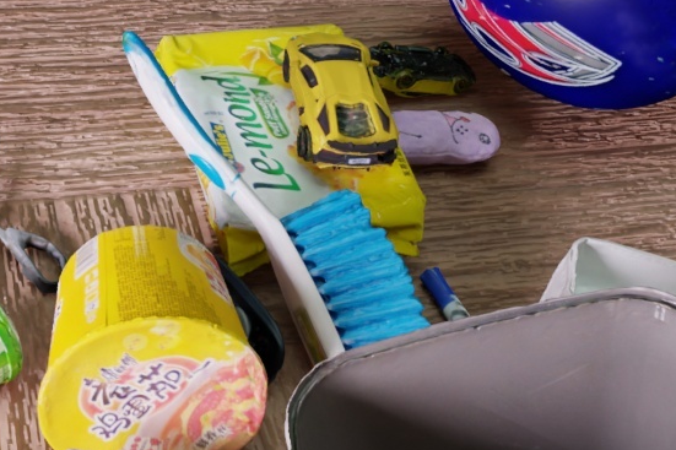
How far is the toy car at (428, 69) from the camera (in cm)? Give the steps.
Endpoints: (372, 67), (475, 76)
Physical span ≈ 9.0 cm
Span in the image = √((475 − 372)² + (76 − 67)²) = 103 px
Focal length ≈ 1130 px
Depth = focal length × physical span ÷ span in the image = 1130 × 9.0 ÷ 103 = 98.7 cm
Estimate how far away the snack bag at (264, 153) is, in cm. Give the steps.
Endpoints: (172, 34), (249, 273)
Physical span ≈ 19.4 cm
Span in the image = √((249 − 172)² + (273 − 34)²) = 251 px
Depth = focal length × physical span ÷ span in the image = 1130 × 19.4 ÷ 251 = 87.3 cm
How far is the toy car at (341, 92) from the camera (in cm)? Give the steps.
Endpoints: (341, 36), (341, 167)
Physical span ≈ 9.7 cm
Span in the image = 167 − 36 = 131 px
Depth = focal length × physical span ÷ span in the image = 1130 × 9.7 ÷ 131 = 83.7 cm
